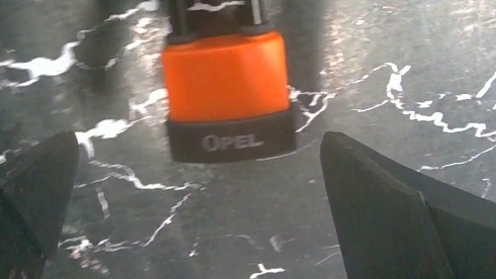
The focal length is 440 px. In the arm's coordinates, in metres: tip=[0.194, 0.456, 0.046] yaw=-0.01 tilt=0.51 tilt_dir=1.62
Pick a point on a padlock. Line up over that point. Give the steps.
Padlock: pixel (229, 124)
Going straight down, the gripper lands at: (199, 137)
Error right in the picture ~ 0.010 m
Error up in the picture ~ 0.005 m
Picture right, in the arm's axes = (cos(yaw), sin(yaw)) = (cos(-0.01), sin(-0.01)) = (1.000, -0.010)
Picture up, in the arm's axes = (-sin(yaw), cos(yaw)) = (0.010, 1.000)
Move = error right * picture right + error up * picture up = 0.010 * (1.000, -0.010) + 0.005 * (0.010, 1.000) = (0.010, 0.005) m
Target = tip + move = (0.194, 0.456) + (0.010, 0.005) = (0.204, 0.461) m
Length of the move = sqrt(0.010**2 + 0.005**2) = 0.011 m
Lined up before moving (within 0.02 m)? 0.011 < 0.02, so yes
